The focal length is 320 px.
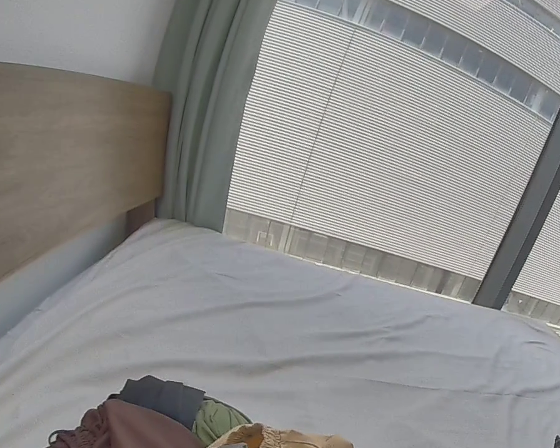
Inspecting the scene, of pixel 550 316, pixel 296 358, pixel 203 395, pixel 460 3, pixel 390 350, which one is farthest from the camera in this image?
pixel 550 316

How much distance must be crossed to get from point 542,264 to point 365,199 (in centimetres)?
99.5

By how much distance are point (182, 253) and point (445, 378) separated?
902 mm

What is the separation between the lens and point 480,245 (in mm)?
1411

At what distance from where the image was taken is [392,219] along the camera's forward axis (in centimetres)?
142.2

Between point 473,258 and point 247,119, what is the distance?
49.04 inches

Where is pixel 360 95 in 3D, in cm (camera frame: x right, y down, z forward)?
(30.4, -54.3, 131.3)

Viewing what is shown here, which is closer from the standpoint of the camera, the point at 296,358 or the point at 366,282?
the point at 296,358

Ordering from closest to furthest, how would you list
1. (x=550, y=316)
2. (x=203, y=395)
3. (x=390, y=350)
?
(x=203, y=395) < (x=390, y=350) < (x=550, y=316)

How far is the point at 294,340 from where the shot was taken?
78.8cm

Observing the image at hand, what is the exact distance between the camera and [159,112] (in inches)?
46.82

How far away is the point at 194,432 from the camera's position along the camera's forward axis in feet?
1.472

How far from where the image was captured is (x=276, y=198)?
56.72 inches

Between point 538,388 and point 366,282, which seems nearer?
point 538,388

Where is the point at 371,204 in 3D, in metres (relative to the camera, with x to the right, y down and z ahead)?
(0.399, -0.094, 1.415)

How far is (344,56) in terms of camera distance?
1284mm

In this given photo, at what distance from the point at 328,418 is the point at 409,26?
1457mm

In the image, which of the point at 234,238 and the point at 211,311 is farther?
the point at 234,238

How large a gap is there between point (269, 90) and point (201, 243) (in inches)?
26.04

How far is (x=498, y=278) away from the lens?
134.6 cm

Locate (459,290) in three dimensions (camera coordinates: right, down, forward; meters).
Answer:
(0.916, 0.332, 1.476)

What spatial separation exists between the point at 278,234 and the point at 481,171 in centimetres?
98.9

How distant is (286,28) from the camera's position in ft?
4.224
